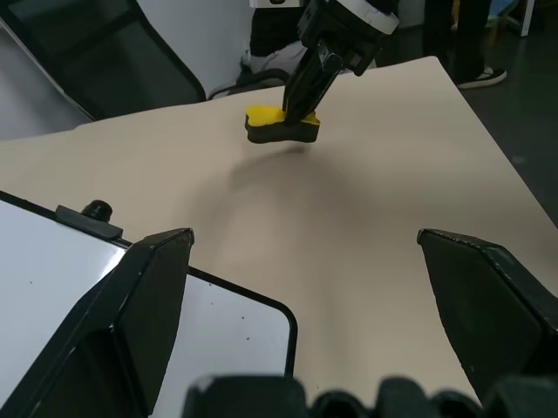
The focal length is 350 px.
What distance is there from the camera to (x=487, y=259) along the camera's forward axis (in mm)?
72

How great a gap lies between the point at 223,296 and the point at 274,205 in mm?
162

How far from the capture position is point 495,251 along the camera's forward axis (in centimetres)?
7.5

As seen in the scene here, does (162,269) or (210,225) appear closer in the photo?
(162,269)

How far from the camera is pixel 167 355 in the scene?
79 mm

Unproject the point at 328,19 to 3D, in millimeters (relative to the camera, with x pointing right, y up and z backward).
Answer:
(36, 138, -246)

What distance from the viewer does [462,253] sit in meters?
0.08

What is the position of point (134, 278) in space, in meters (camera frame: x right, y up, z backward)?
(-0.028, -0.013, -0.067)

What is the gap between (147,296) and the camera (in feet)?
0.23

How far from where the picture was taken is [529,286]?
0.07 meters

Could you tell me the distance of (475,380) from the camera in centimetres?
7.3

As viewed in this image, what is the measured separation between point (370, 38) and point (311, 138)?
0.355ft

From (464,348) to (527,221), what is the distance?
0.750ft

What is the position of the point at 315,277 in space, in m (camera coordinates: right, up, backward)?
(0.028, -0.050, -0.259)

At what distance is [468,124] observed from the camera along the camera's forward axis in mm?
356

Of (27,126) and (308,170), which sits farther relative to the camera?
(27,126)

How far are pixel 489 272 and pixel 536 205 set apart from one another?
24.7cm

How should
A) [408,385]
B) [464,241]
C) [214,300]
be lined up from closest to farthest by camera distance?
[408,385], [464,241], [214,300]

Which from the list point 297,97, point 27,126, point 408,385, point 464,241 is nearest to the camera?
point 408,385

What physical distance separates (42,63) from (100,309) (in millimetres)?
927

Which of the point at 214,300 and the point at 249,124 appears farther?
the point at 249,124

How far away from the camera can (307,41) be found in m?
0.27

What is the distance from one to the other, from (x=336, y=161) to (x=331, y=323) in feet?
0.62
